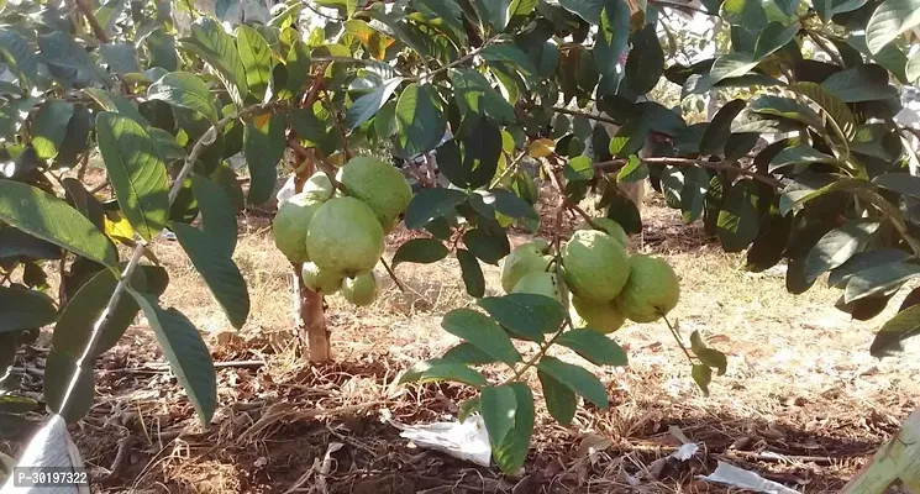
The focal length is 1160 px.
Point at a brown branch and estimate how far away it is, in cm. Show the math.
Pixel: (690, 162)
Opposite edges: (594, 164), (782, 184)
Apparent size = sqrt((782 - 594)^2 + (184 - 164)^2) = 189 px
Actual size: about 25.3 cm
Distance from the camera = focal length * actual size / apparent size = 1160 * 25.3 / 189 = 155.3 cm
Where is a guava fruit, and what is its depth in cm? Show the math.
Pixel: (345, 236)
Opposite edges: (320, 206), (371, 268)
Apparent size = sqrt((371 - 320)^2 + (268 - 206)^2) = 80 px
Actual size: about 8.6 cm
Distance from the camera = focal length * actual size / apparent size = 1160 * 8.6 / 80 = 124.7 cm
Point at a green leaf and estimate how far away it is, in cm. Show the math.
Pixel: (183, 353)
Opposite edges: (148, 294), (213, 415)
Apparent size = sqrt((213 - 148)^2 + (415 - 294)^2) = 137 px
Actual size: about 11.9 cm
Distance from the camera = focal length * actual size / apparent size = 1160 * 11.9 / 137 = 100.8 cm
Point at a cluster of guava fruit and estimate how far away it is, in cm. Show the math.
Pixel: (594, 277)
Opposite edges: (503, 259), (679, 294)
Apparent size = sqrt((679 - 503)^2 + (294 - 259)^2) = 179 px
Actual size: about 21.0 cm
Distance from the camera = focal length * actual size / apparent size = 1160 * 21.0 / 179 = 136.1 cm
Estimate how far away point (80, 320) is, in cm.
106.7
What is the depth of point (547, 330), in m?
1.173
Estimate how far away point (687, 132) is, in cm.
148.8
